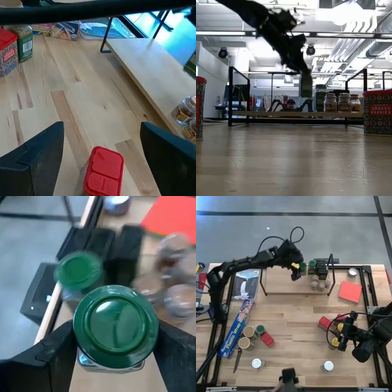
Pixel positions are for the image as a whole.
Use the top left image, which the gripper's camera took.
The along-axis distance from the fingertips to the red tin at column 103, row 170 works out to 8.7 cm.
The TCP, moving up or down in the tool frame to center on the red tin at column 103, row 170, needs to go 11.3 cm down.
